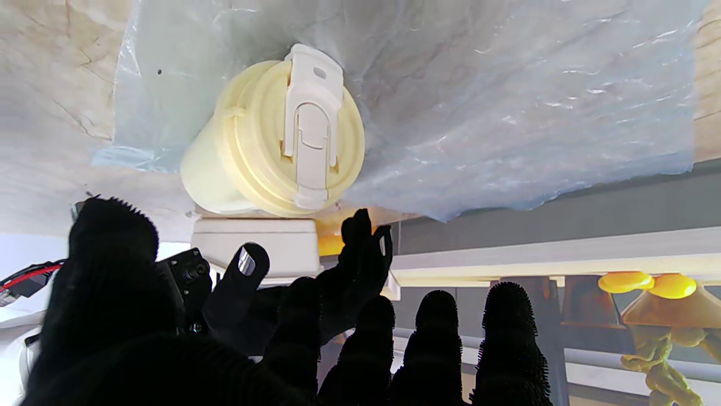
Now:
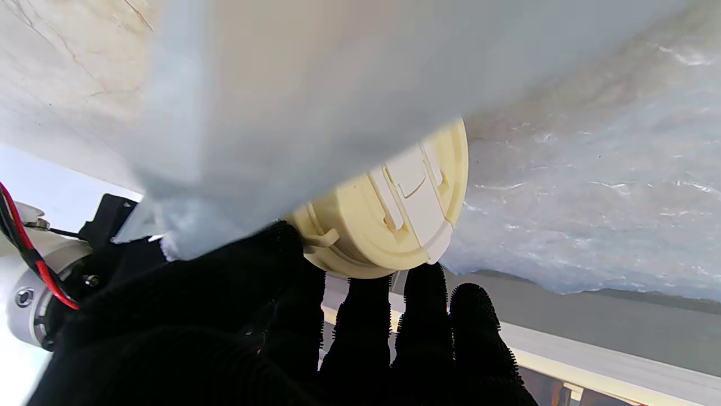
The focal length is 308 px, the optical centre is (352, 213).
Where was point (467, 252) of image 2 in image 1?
[445, 199]
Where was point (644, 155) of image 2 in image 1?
[501, 97]
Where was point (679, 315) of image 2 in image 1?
[619, 195]
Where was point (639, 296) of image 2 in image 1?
[587, 191]
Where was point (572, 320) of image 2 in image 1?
[542, 227]
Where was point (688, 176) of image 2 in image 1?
[535, 100]
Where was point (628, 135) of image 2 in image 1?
[483, 89]
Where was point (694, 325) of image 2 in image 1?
[631, 199]
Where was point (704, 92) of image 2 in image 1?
[501, 59]
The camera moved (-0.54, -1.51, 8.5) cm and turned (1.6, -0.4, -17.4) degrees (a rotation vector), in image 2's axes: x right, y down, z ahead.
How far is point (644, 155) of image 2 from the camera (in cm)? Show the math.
Same point in image 1: (501, 97)
Lens distortion: small
Without the rotation = (501, 97) rotated by (-1.6, 0.4, 17.4) degrees = (529, 156)
Parallax in x = 529 - 644 = -115 px
Pixels from centre = 529 - 352 = 177 px
Depth = (focal length · move right - pixels from centre · move ahead) / parallax = (308 · (-0.54) - 177 · 8.5) / (-115) = (-166.32 - 1504.5) / (-115) = -1670.82 / (-115) = 14.5 cm
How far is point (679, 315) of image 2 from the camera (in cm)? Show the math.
Same point in image 1: (619, 195)
Lens distortion: too large to triangulate
Depth by eye ≈ 35.1 cm
